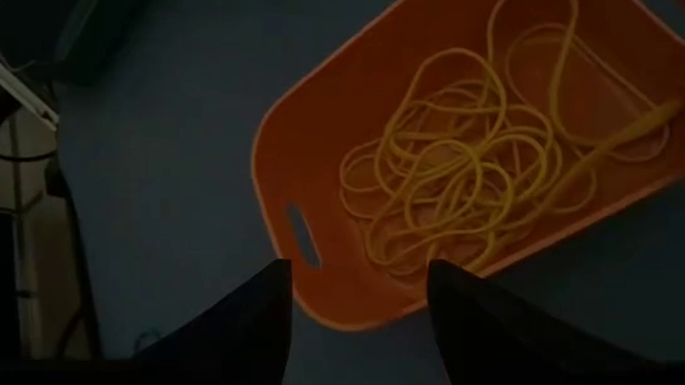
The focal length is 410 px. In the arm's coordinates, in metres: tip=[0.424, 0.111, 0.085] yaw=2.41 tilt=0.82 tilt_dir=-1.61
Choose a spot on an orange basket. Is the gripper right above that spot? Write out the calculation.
Orange basket: at (473, 153)
Going straight down, the gripper lands at: (464, 288)
Error right in the picture ≈ 0.016 m
Error up in the picture ≈ 0.052 m
Picture right, in the arm's axes = (cos(yaw), sin(yaw)) = (cos(2.41), sin(2.41)) = (-0.744, 0.668)
Picture up, in the arm's axes = (-sin(yaw), cos(yaw)) = (-0.668, -0.744)
Move = error right × picture right + error up × picture up = 0.016 × (-0.744, 0.668) + 0.052 × (-0.668, -0.744) = (-0.047, -0.028) m
Goal = tip + move = (0.424, 0.111) + (-0.047, -0.028) = (0.377, 0.083) m
Distance to move = √((-0.047)² + (-0.028)²) = 0.055 m
Lined up (within 0.02 m)? 0.055 ≥ 0.02, so no
